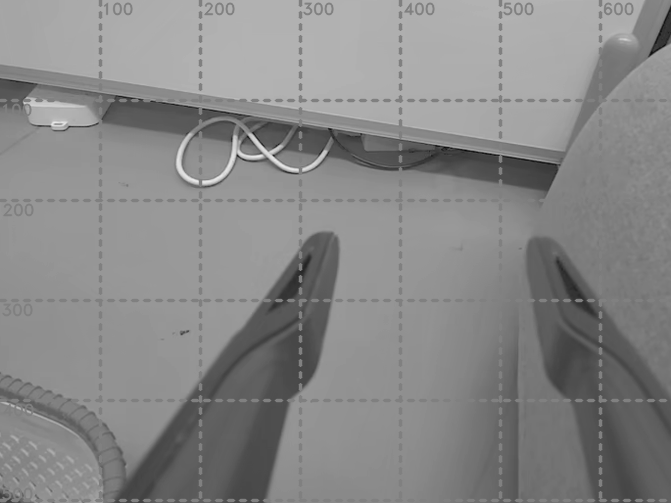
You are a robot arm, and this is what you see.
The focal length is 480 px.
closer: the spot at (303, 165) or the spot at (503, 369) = the spot at (503, 369)
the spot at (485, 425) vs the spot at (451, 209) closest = the spot at (485, 425)
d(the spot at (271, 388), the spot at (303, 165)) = 0.615 metres
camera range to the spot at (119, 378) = 0.461 metres
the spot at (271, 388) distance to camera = 0.079 metres
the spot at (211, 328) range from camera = 0.497 metres
